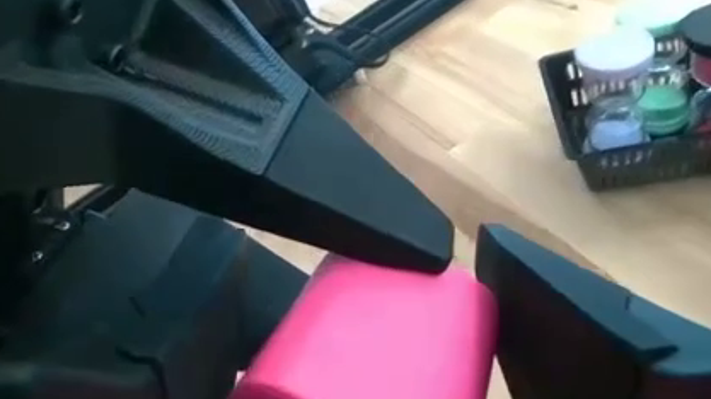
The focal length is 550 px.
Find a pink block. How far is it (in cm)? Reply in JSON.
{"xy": [367, 355], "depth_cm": 7.3}
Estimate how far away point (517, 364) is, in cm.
8.8
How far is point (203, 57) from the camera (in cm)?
9.5
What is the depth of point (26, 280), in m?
0.117
